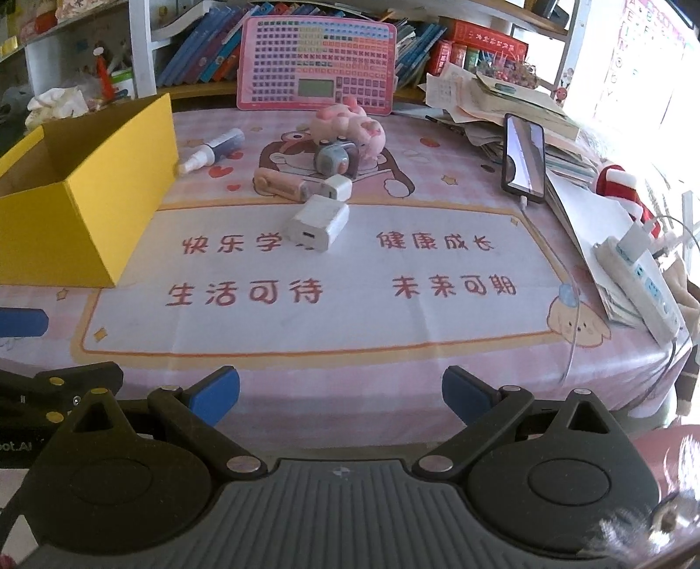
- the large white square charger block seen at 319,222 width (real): 4 centimeters.
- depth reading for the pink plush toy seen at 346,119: 40 centimeters.
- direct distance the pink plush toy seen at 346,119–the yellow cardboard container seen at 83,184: 33 centimeters.
